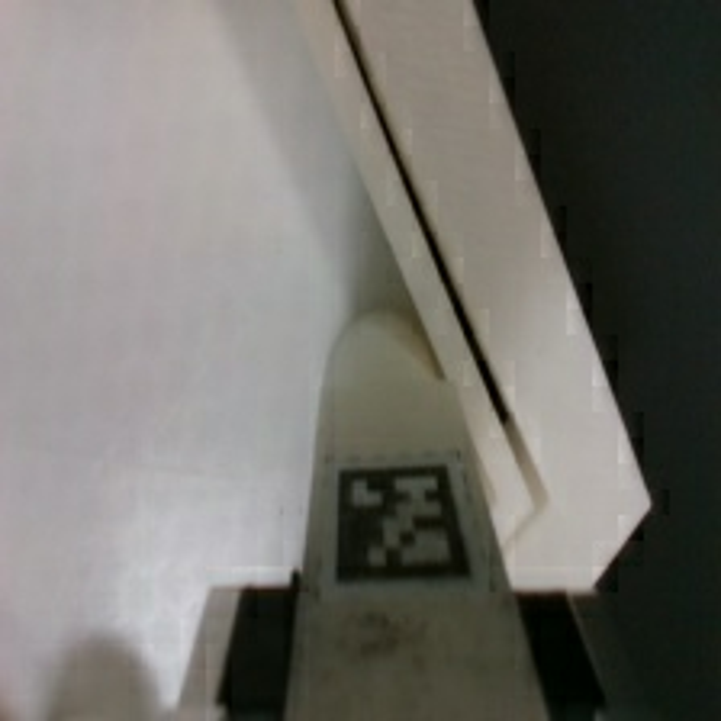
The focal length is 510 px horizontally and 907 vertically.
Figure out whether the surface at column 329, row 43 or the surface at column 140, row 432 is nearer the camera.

the surface at column 329, row 43

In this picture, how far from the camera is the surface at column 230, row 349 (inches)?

5.4 inches

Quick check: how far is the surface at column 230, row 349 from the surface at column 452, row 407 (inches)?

2.6 inches

